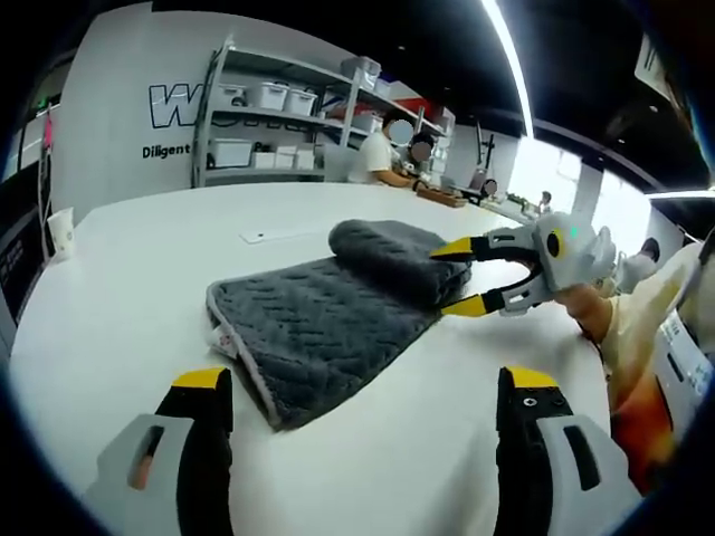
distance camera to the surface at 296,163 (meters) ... 2.39
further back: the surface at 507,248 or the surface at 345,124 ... surface at 345,124
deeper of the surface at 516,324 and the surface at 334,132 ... surface at 334,132
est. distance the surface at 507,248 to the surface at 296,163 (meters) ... 2.59
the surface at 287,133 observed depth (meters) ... 2.47
